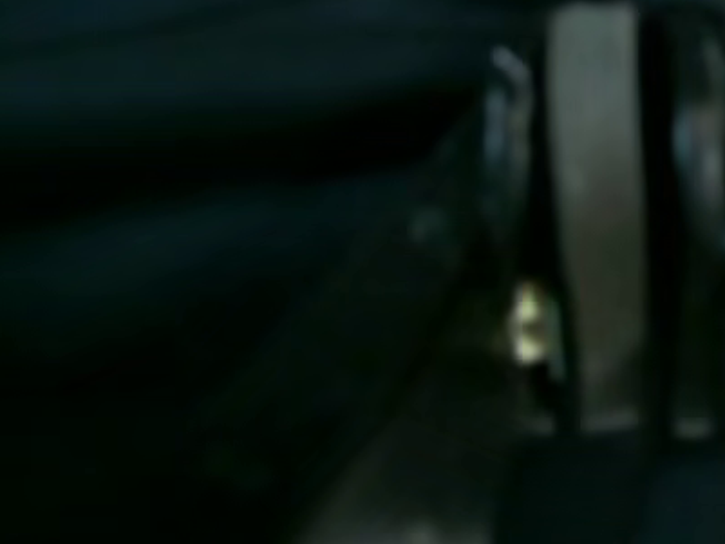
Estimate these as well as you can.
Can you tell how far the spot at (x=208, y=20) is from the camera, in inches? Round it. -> 8 in.
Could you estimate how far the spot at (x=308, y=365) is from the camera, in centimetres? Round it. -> 7 cm.
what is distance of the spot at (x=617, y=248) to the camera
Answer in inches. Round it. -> 4 in.
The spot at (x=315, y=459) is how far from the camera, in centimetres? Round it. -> 7 cm.
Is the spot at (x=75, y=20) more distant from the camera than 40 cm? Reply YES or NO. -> NO.
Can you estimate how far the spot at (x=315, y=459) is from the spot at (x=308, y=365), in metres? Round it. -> 0.01 m.
